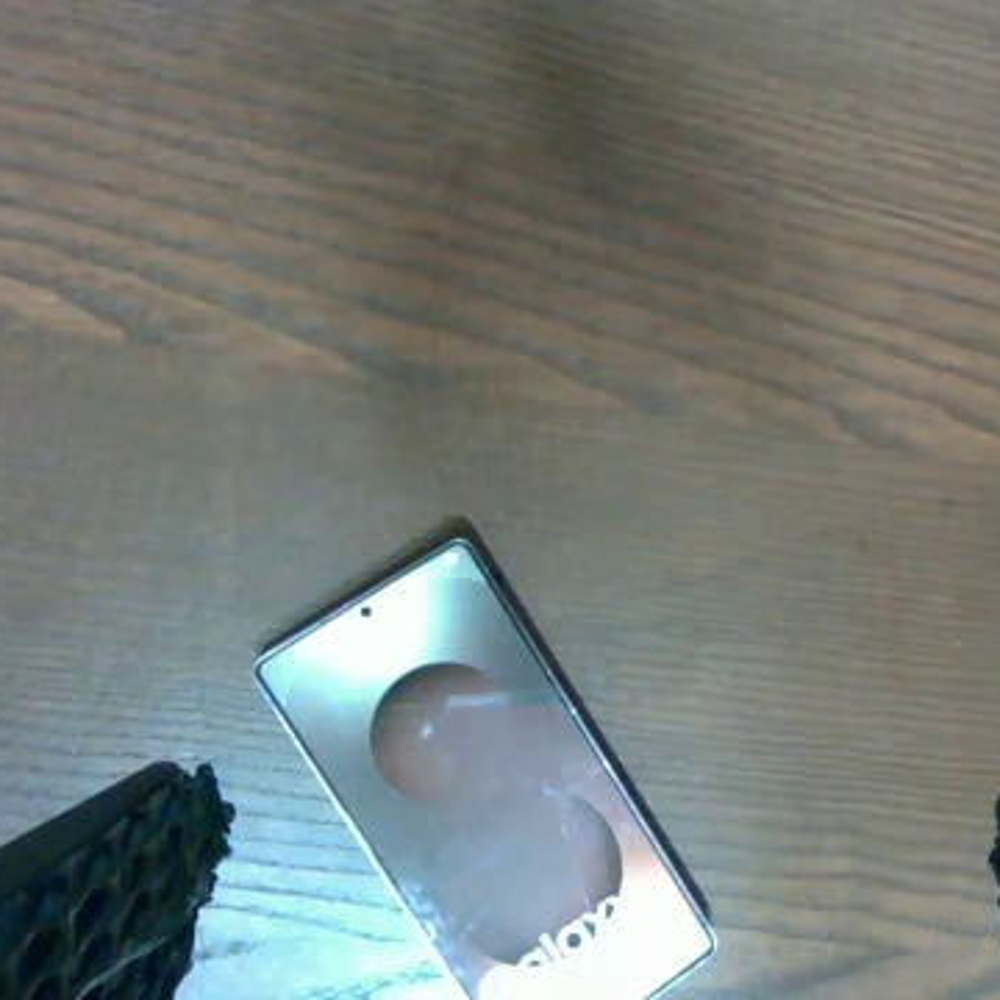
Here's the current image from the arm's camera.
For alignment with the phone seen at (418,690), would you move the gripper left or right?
Left
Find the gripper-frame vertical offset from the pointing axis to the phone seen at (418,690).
Down by 106 millimeters
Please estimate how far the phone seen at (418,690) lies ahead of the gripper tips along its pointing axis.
158 millimeters
